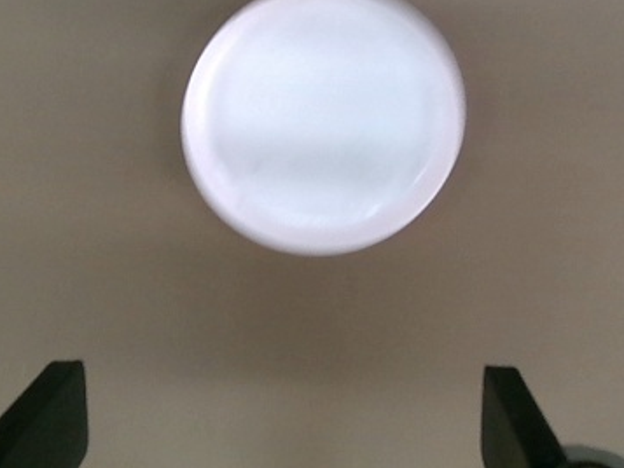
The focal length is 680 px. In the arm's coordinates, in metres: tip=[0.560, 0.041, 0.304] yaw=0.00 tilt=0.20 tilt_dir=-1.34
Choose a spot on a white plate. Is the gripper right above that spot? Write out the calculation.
White plate: pixel (324, 107)
Spot straight below the gripper: (292, 84)
Error right in the image ≈ 0.022 m
Error up in the image ≈ -0.017 m
Image right, in the arm's axes = (cos(yaw), sin(yaw)) = (cos(0.00), sin(0.00)) = (1.000, 0.000)
Image up, in the arm's axes = (-sin(yaw), cos(yaw)) = (0.000, 1.000)
Move = error right × image right + error up × image up = 0.022 × (1.000, 0.000) + (-0.017) × (0.000, 1.000) = (0.022, -0.017) m
Target = tip + move = (0.560, 0.041) + (0.022, -0.017) = (0.582, 0.024) m
Distance to move = √(0.022² + (-0.017)²) = 0.028 m
Lined up (within 0.02 m)? 0.028 ≥ 0.02, so no
